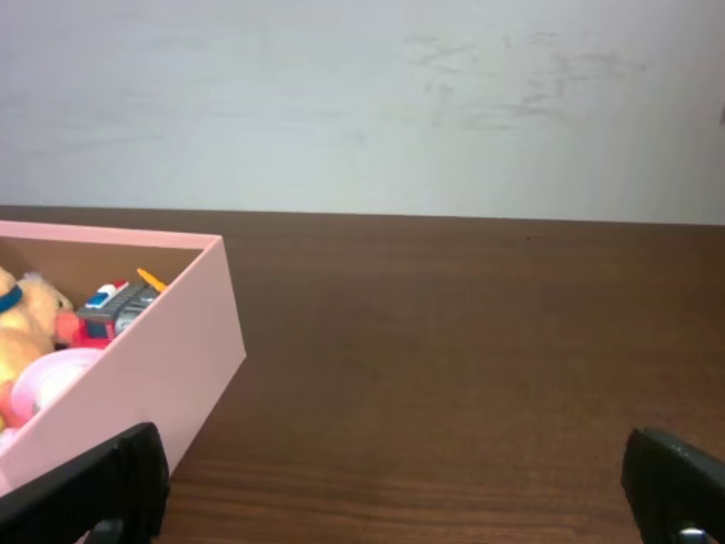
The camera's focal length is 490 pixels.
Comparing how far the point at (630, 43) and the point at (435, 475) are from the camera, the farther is the point at (630, 43).
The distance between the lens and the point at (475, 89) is 0.537 m.
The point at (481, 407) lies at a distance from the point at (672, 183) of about 0.416 m.
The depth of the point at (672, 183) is 0.555 m.
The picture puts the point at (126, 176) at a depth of 0.642 m.
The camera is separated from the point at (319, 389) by 0.355 m.
